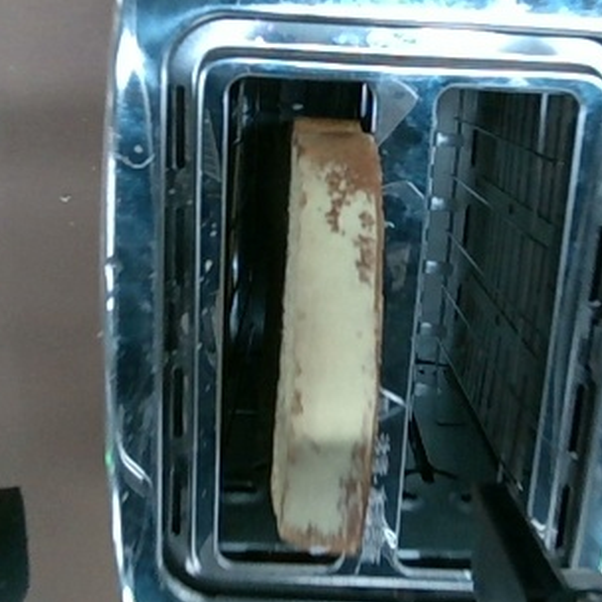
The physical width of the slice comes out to 2.1cm.
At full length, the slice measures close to 10.1cm.
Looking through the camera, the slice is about 16.0cm away.
